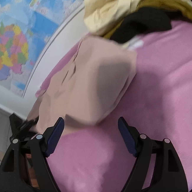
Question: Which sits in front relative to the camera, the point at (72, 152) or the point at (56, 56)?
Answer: The point at (72, 152).

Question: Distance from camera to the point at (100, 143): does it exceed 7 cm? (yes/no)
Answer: Yes.

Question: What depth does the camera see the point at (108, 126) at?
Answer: 12.8 cm.

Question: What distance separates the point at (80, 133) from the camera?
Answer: 15.9 cm.

